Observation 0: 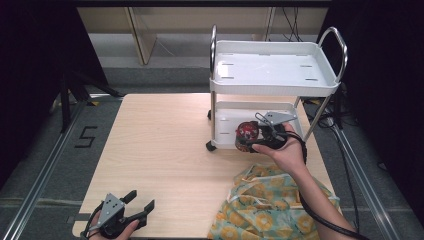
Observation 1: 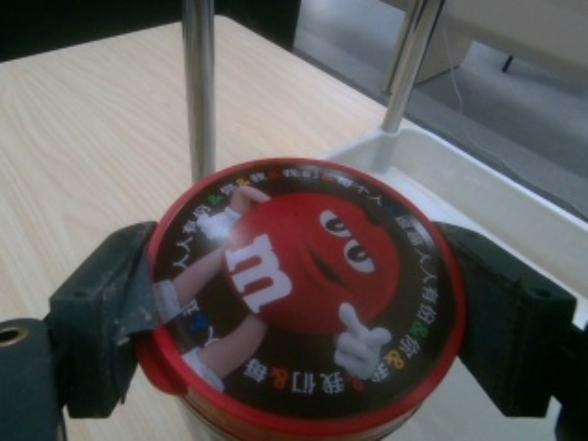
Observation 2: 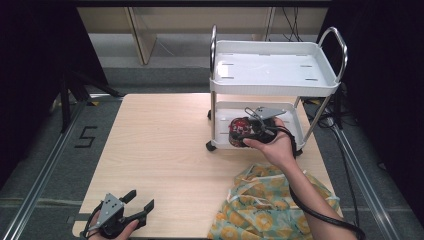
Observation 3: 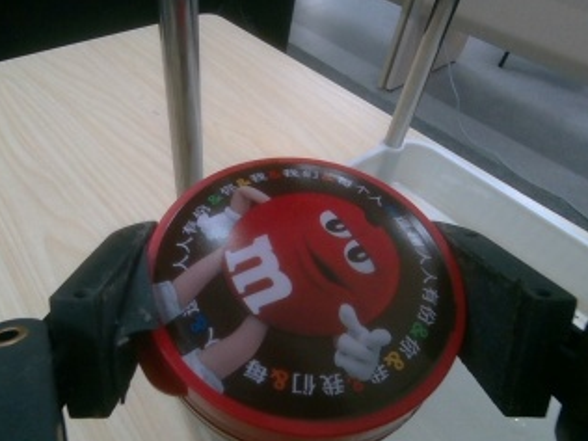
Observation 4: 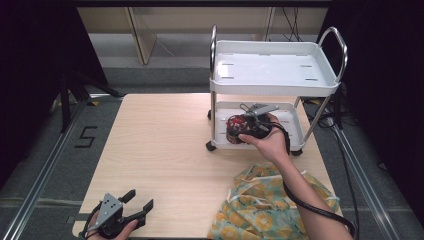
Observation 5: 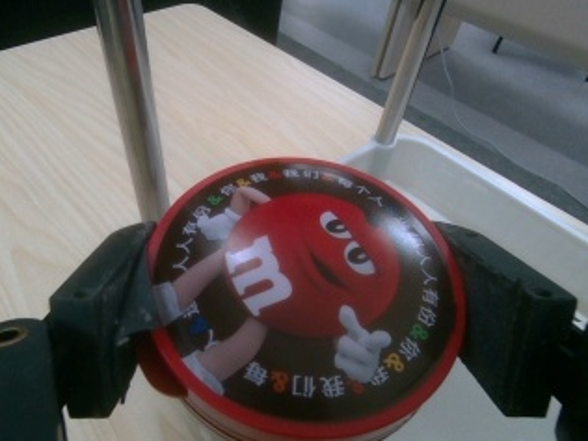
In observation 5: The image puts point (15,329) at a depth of 59 millimeters.
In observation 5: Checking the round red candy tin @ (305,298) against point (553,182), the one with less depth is the round red candy tin @ (305,298).
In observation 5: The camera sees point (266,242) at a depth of 83 millimeters.
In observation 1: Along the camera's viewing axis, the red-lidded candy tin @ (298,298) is 77 millimeters out.
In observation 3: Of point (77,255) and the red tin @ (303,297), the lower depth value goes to the red tin @ (303,297).
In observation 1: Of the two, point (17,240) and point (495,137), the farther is point (495,137).
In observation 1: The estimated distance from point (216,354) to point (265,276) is 17 millimeters.
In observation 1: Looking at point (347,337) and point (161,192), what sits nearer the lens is point (347,337).
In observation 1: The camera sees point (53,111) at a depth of 393 millimeters.
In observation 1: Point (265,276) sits 79 millimeters from the camera.
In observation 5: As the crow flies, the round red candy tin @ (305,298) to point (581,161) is 1917 millimeters.
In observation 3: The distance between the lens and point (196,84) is 135 millimeters.
